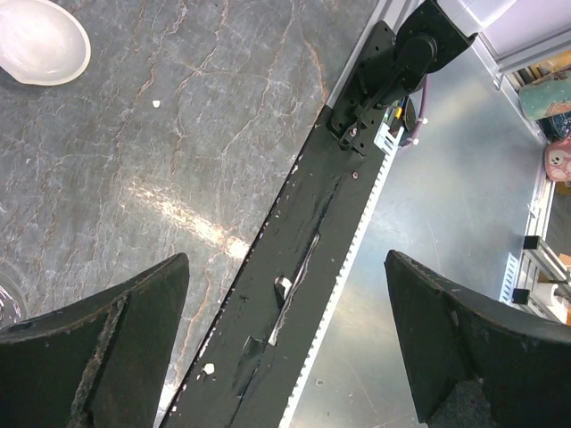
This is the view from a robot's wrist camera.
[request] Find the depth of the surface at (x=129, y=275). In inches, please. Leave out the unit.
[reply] 11.6
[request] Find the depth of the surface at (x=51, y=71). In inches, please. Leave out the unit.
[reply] 10.3
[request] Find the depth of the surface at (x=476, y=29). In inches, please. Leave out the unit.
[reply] 12.8
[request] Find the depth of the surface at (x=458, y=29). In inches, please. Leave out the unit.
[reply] 13.0
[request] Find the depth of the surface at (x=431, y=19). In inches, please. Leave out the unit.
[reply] 13.3
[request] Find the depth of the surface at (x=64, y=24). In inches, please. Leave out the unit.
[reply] 10.5
